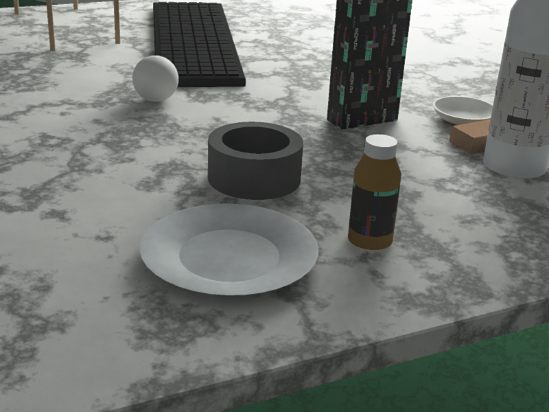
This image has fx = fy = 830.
- Quick one: how much further out is the keyboard located at (x=197, y=44) than the ball located at (x=155, y=78)? Roughly is fine.
- The keyboard located at (x=197, y=44) is 0.2 metres farther back.
- How far do you reckon the spot at pixel (x=461, y=86) is from the bowl located at (x=462, y=109)? Roughly is fine.
- I'd say 0.1 metres.
- Report the depth value at the bowl located at (x=462, y=109). Roughly is fine.
- 1.2 metres or so.
- Tell which is farther away: the spot at pixel (x=154, y=4) or the spot at pixel (x=461, y=86).
- The spot at pixel (x=154, y=4) is the more distant one.
- Camera-wise, the spot at pixel (x=386, y=370) or the spot at pixel (x=221, y=34), which is closer?
- The spot at pixel (x=221, y=34) sits closer.
- How long would a straight line from the ball located at (x=155, y=78) to the spot at pixel (x=49, y=3) be? Roughly is fine.
- Just about 0.3 metres.
- Distance from camera: which is greater, the spot at pixel (x=193, y=128) or the spot at pixel (x=25, y=181)?
- I'd go with the spot at pixel (x=193, y=128).
- Could you work out the distance between the spot at pixel (x=386, y=370) and the keyboard located at (x=197, y=44)? Roughly is fine.
- Close to 0.9 metres.
